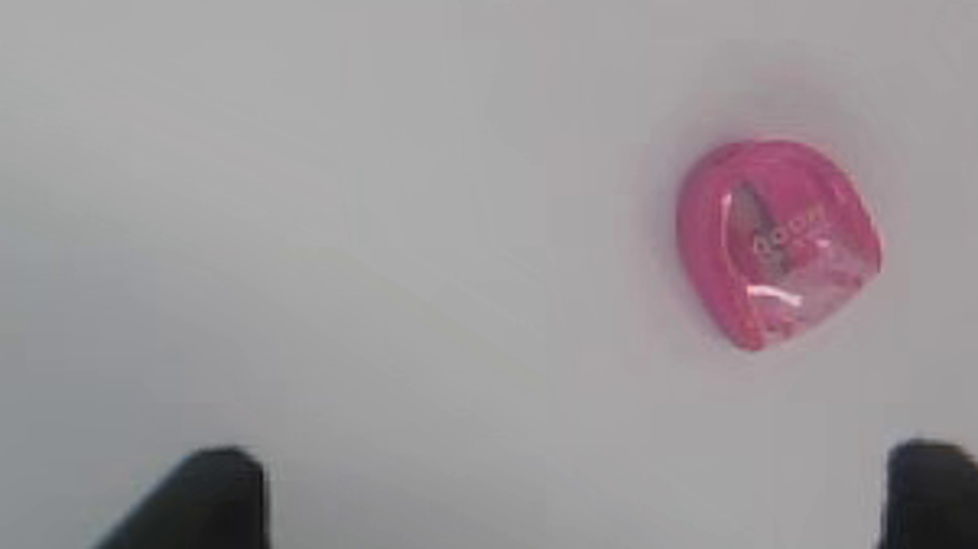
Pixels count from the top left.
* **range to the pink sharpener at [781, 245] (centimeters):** 32
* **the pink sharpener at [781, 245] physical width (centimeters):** 4
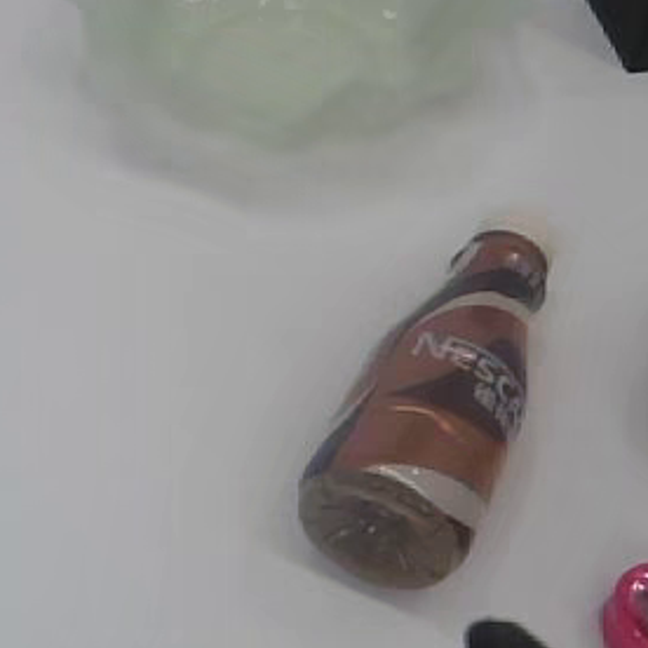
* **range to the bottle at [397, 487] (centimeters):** 35
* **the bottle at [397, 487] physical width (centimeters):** 5
